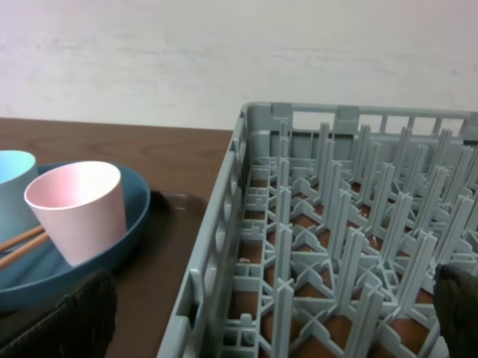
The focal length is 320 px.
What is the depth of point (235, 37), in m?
0.527
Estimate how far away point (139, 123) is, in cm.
62.1
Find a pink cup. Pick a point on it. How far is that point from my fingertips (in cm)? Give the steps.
Where the fingertips would meet: at (267, 296), depth ~ 9.5 cm
Pink cup: at (93, 219), depth ~ 26.8 cm
Forward = object depth - fingertip depth = 26.8 - 9.5 = 17.3 cm
Right of the fingertips ~ -14.5 cm
Down from the fingertips ~ 0.0 cm
Straight-line distance = sqrt(forward**2 + right**2 + down**2) = sqrt(17.3**2 + (-14.5)**2 + 0.0**2) = 22.6 cm
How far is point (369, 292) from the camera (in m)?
0.224
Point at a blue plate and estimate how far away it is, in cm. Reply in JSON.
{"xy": [37, 271], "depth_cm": 30.3}
